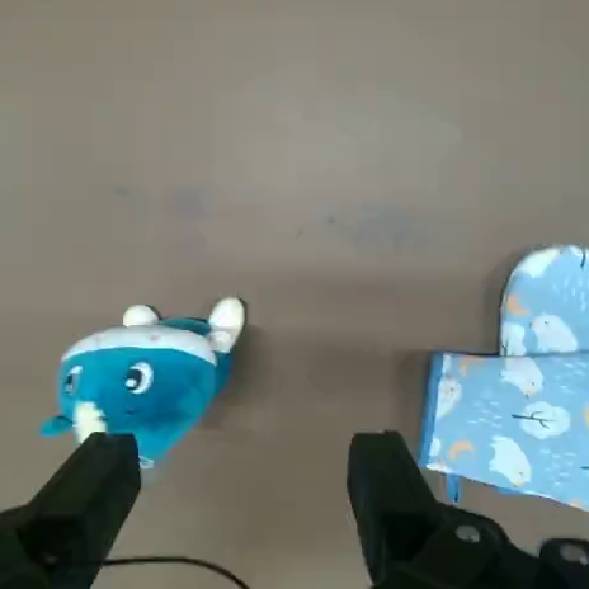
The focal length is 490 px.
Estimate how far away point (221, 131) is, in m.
0.516
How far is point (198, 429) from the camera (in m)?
0.573
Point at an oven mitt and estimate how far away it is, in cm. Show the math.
Pixel: (550, 423)
Endpoints: (548, 496), (581, 249)
Apparent span = sqrt((581 - 548)^2 + (496 - 249)^2) = 249 px
Physical span ≈ 24.7 cm
Depth = focal length * physical span / apparent span = 490 * 24.7 / 249 = 48.6 cm
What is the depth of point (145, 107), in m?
0.523
